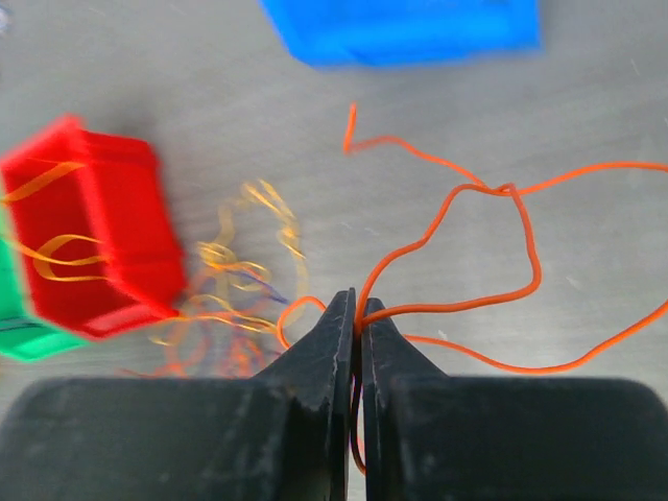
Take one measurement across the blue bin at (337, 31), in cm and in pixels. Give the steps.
Real size ≈ 15.2 cm
Edge pixels: (279, 32), (538, 32)
Size in pixels = 538 - 279 = 259 px
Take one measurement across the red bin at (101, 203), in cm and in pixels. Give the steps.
Real size ≈ 19.0 cm
Edge pixels: (63, 118), (121, 331)
Size in pixels = √((121 - 63)² + (331 - 118)²) = 221 px
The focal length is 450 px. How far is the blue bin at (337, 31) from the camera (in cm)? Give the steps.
Distance from the camera = focal length × real size / size in pixels = 450 × 15.2 / 259 = 26.4 cm
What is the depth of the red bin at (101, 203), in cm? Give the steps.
Distance from the camera = focal length × real size / size in pixels = 450 × 19.0 / 221 = 38.7 cm
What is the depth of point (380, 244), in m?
0.34
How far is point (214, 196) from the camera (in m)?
0.40
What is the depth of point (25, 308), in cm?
49.2
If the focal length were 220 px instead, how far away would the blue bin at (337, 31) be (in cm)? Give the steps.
Distance from the camera = focal length × real size / size in pixels = 220 × 15.2 / 259 = 12.9 cm
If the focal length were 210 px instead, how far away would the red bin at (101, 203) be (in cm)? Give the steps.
Distance from the camera = focal length × real size / size in pixels = 210 × 19.0 / 221 = 18.1 cm
